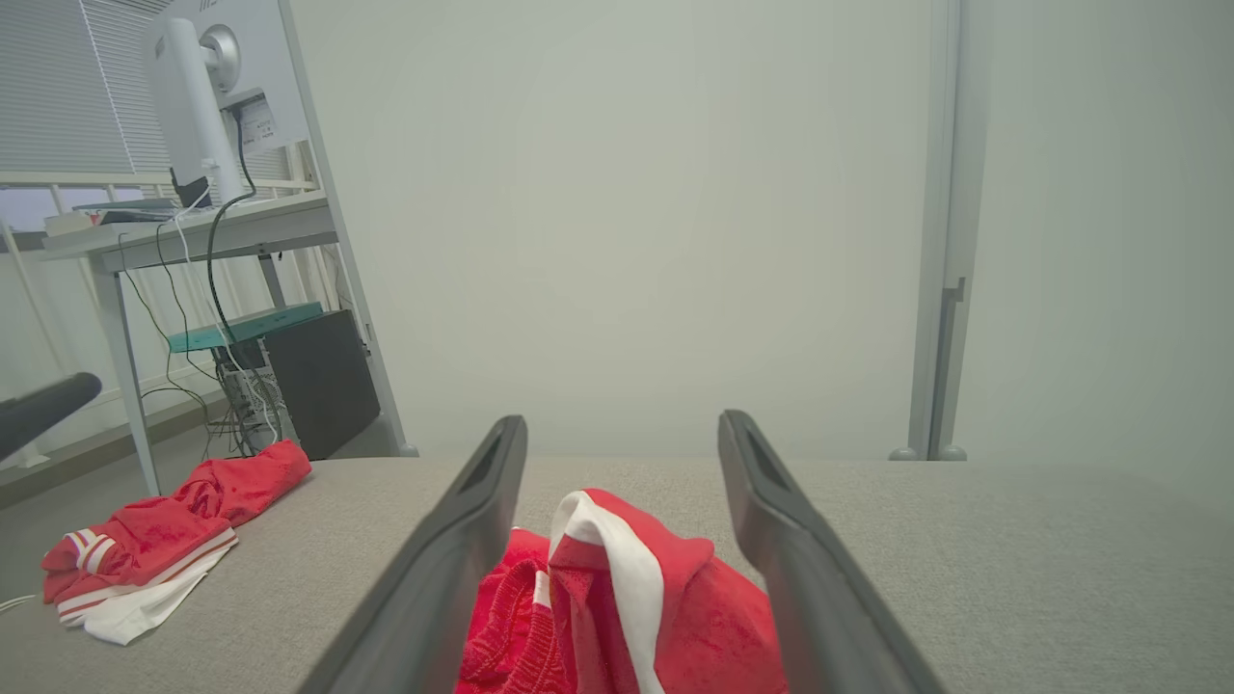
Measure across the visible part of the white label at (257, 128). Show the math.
Real span ≈ 10.8 cm
Edges: (253, 102), (262, 151)
Span in the image = √((262 - 253)² + (151 - 102)²) = 50 px
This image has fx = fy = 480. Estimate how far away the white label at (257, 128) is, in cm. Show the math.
Distance from the camera = focal length × real span / span in the image = 480 × 10.8 / 50 = 103.7 cm
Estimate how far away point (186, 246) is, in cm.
103.8
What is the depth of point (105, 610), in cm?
35.5
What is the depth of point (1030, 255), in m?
0.62
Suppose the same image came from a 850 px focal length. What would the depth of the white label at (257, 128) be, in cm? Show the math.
Distance from the camera = focal length × real span / span in the image = 850 × 10.8 / 50 = 183.6 cm
